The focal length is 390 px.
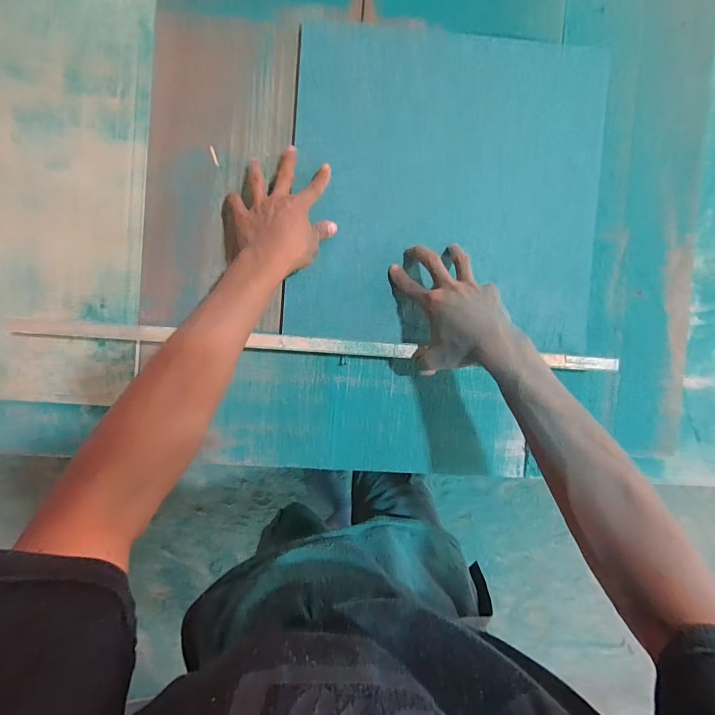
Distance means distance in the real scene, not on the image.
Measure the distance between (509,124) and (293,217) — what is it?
12.39 inches

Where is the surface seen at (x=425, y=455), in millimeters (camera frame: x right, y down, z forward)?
(94, 135, 537)

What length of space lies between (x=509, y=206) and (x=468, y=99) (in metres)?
0.144

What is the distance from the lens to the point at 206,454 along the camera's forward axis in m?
0.516

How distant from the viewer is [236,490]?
4.323ft

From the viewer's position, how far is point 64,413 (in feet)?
1.649

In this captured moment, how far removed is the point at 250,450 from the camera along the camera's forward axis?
20.58 inches

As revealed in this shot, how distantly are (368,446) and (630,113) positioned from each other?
1.898ft

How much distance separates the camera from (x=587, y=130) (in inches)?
20.09

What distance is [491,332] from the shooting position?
38.5 centimetres

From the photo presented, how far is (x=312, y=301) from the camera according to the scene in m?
0.498

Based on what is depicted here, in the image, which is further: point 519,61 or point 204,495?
point 204,495

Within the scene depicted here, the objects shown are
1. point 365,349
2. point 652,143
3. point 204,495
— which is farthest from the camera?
point 204,495

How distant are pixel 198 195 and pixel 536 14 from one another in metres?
0.512

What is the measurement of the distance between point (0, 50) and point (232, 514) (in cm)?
124.1

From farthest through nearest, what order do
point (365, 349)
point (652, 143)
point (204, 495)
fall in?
1. point (204, 495)
2. point (652, 143)
3. point (365, 349)

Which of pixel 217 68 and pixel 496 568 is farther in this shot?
pixel 496 568

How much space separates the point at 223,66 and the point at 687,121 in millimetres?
624

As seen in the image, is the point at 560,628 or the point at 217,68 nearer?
the point at 217,68

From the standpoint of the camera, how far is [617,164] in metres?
0.530

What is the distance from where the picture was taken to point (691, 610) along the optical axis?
266 mm

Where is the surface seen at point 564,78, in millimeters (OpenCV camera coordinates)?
(274, -369, 515)

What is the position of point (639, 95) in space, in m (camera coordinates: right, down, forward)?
(0.385, -0.358, 0.531)
